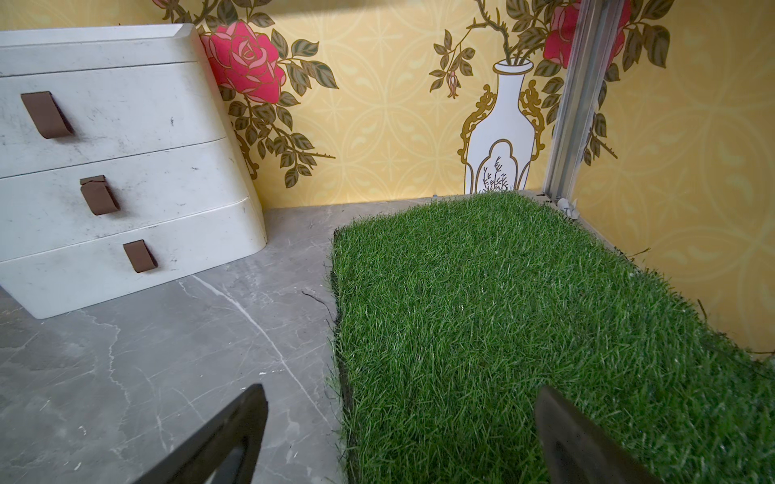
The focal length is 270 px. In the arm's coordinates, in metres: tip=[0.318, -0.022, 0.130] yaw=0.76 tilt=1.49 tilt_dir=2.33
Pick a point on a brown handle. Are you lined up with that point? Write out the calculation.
Brown handle: at (95, 190)
Going straight down, the gripper lands: below the picture
Error right in the picture: about -0.335 m
Error up in the picture: about 0.227 m
Picture right, in the arm's axes = (cos(yaw), sin(yaw)) = (cos(0.76), sin(0.76)) = (0.725, 0.689)
Picture up, in the arm's axes = (-sin(yaw), cos(yaw)) = (-0.689, 0.725)
Move = error right * picture right + error up * picture up = -0.335 * (0.725, 0.689) + 0.227 * (-0.689, 0.725) = (-0.399, -0.066) m
New position = tip + move = (0.318, -0.022) + (-0.399, -0.066) = (-0.081, -0.088) m
Length of the move = sqrt((-0.399)^2 + (-0.066)^2) = 0.404 m
Lined up (within 0.02 m)? 0.404 >= 0.02, so no
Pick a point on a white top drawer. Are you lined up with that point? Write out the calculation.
White top drawer: at (111, 103)
Going straight down, the gripper lands: below the picture
Error right in the picture: about -0.297 m
Error up in the picture: about 0.256 m
Picture right, in the arm's axes = (cos(yaw), sin(yaw)) = (cos(0.76), sin(0.76)) = (0.725, 0.689)
Picture up, in the arm's axes = (-sin(yaw), cos(yaw)) = (-0.689, 0.725)
Move = error right * picture right + error up * picture up = -0.297 * (0.725, 0.689) + 0.256 * (-0.689, 0.725) = (-0.392, -0.019) m
New position = tip + move = (0.318, -0.022) + (-0.392, -0.019) = (-0.074, -0.041) m
Length of the move = sqrt((-0.392)^2 + (-0.019)^2) = 0.392 m
Lined up (within 0.02 m)? 0.392 >= 0.02, so no
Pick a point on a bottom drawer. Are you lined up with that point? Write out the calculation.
Bottom drawer: at (74, 273)
Going straight down, the gripper lands: below the picture
Error right in the picture: about -0.389 m
Error up in the picture: about 0.202 m
Picture right, in the arm's axes = (cos(yaw), sin(yaw)) = (cos(0.76), sin(0.76)) = (0.725, 0.689)
Picture up, in the arm's axes = (-sin(yaw), cos(yaw)) = (-0.689, 0.725)
Move = error right * picture right + error up * picture up = -0.389 * (0.725, 0.689) + 0.202 * (-0.689, 0.725) = (-0.421, -0.122) m
New position = tip + move = (0.318, -0.022) + (-0.421, -0.122) = (-0.103, -0.144) m
Length of the move = sqrt((-0.421)^2 + (-0.122)^2) = 0.438 m
Lined up (within 0.02 m)? 0.438 >= 0.02, so no
